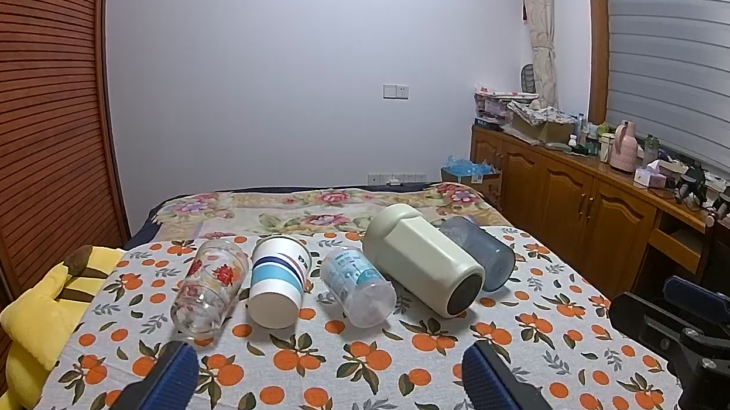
### Which side of the yellow plush toy would you tap to send it away from the middle of the picture, right or left? Return JSON.
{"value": "right"}

### Does moving the yellow plush toy to the image centre require increasing its x-coordinate? Return JSON.
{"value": "yes"}

